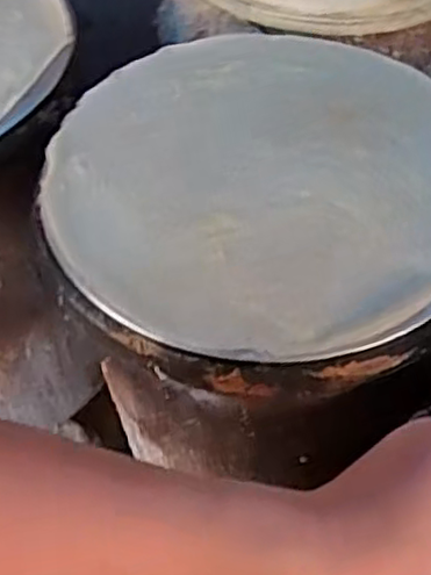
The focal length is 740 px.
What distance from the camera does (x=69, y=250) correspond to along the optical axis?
0.56m

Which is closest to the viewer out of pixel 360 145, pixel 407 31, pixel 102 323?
pixel 102 323

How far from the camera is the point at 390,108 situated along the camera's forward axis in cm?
64.1

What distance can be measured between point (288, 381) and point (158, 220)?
15.9cm

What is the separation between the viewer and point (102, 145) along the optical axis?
0.63 m

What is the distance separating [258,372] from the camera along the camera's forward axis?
514 mm

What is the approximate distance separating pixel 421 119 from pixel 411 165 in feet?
0.20

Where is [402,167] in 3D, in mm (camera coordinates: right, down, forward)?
(154, -98, 596)

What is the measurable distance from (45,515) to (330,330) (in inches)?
9.84

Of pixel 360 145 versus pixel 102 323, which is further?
pixel 360 145

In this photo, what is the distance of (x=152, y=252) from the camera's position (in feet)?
1.83

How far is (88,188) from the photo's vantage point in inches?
23.89

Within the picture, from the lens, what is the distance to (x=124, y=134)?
632 mm

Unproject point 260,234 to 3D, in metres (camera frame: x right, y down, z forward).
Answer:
(0.034, -0.041, 0.563)

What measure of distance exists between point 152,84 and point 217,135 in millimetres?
92

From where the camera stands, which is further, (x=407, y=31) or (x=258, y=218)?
(x=407, y=31)

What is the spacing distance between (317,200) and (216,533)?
0.31 meters

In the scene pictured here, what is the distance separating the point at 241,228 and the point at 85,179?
13.9 cm

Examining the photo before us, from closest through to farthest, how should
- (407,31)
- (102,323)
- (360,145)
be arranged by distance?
(102,323)
(360,145)
(407,31)

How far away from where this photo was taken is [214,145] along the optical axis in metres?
0.62

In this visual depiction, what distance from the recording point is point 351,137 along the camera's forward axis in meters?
0.62

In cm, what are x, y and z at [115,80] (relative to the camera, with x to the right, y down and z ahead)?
(-9.2, -19.0, 67.4)

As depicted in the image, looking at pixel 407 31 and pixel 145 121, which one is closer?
pixel 145 121
